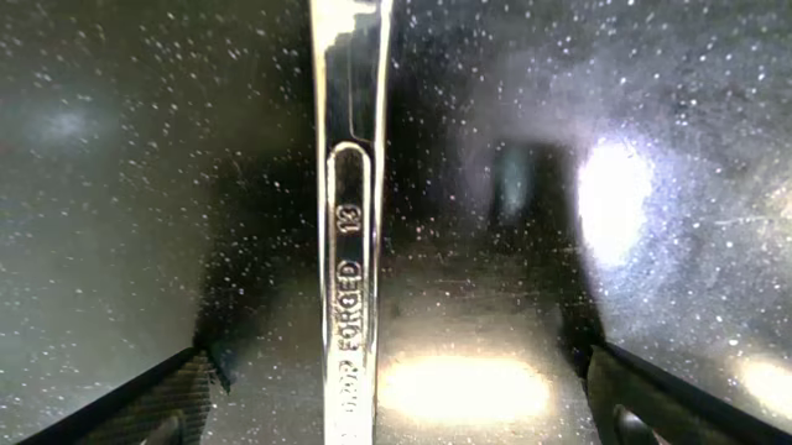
Query: lateral offset of the wrench at x=350, y=247 from the gripper fingers (centimeters)? Return JSON. Count left as positive.
Result: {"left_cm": 0.7}
